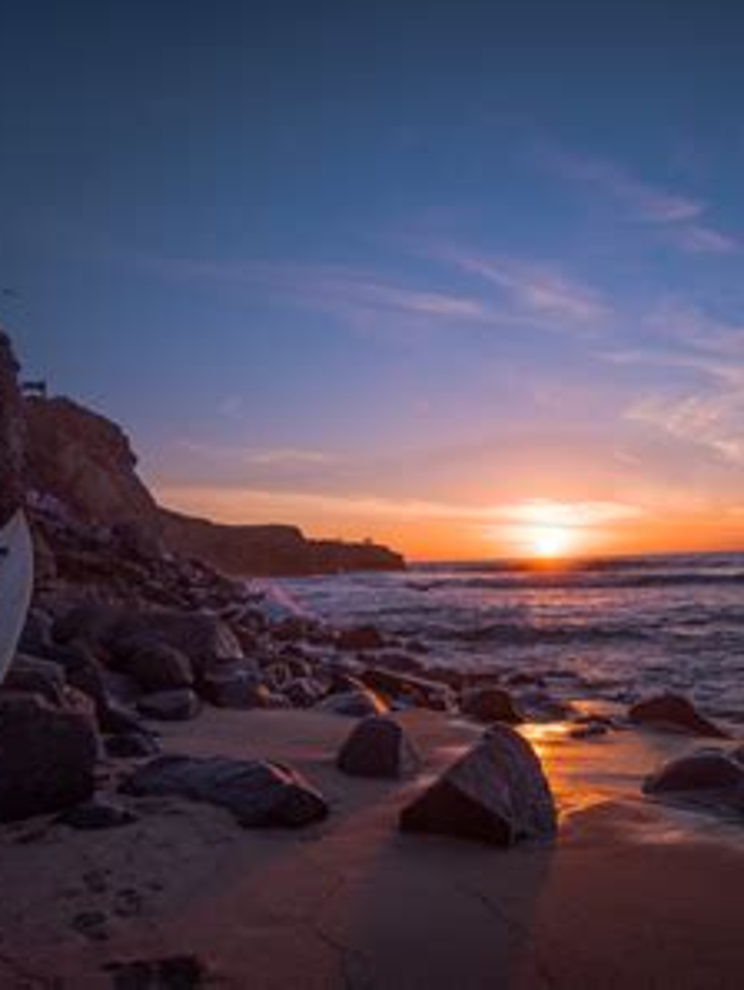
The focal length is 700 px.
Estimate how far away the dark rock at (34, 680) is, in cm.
387.3
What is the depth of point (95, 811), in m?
2.939
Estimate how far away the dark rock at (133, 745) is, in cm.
426.8
